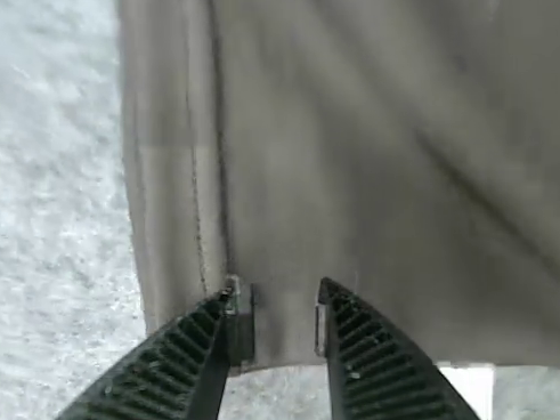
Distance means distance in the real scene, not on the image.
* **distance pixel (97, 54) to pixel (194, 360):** 7.4 cm.
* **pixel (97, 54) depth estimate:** 12.2 cm.
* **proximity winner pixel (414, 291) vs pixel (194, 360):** Pixel (194, 360).
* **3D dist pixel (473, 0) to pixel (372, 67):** 2.6 cm.
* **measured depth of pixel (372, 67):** 11.8 cm.
